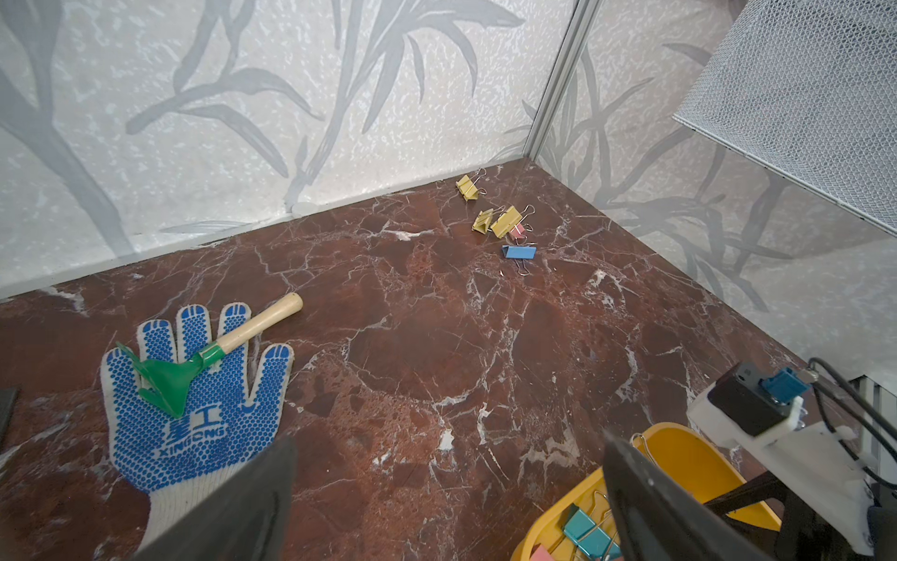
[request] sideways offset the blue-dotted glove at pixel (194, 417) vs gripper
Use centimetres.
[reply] Left 22.5 centimetres.
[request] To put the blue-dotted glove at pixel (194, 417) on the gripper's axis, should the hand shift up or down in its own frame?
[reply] Down.
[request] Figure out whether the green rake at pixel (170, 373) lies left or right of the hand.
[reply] Left.
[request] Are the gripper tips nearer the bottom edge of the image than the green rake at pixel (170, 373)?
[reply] Yes.
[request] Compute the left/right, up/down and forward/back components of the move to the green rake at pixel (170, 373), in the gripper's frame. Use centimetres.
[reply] Left 26.0 centimetres, then down 12.1 centimetres, then forward 16.4 centimetres.
